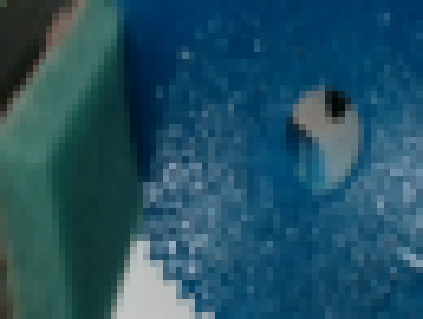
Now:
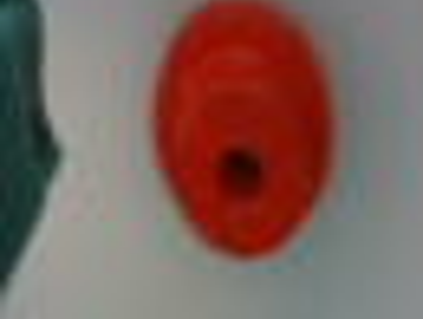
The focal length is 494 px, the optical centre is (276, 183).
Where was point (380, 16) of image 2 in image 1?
out of view
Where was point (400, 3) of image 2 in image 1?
out of view
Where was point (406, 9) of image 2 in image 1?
out of view
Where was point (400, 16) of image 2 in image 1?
out of view
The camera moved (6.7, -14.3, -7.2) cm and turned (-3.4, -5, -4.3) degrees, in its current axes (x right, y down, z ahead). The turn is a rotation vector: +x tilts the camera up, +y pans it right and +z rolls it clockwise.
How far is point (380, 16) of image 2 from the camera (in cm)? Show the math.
Match in image 1: out of view, so can't triangulate
Depth ≈ 26.7 cm
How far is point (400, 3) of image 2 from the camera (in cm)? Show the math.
Match in image 1: out of view, so can't triangulate
Depth ≈ 26.4 cm
